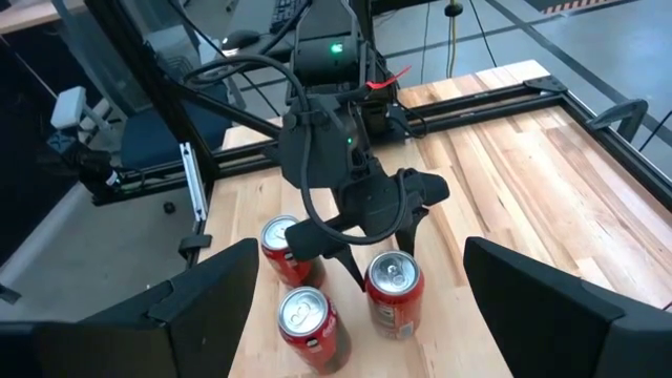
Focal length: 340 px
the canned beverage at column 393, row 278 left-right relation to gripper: Right.
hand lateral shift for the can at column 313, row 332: Left 3cm.
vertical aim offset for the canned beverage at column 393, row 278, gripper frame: Down 13cm.
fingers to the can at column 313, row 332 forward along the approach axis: 17cm.
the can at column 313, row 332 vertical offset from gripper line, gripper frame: Down 20cm.
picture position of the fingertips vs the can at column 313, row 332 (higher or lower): Higher.
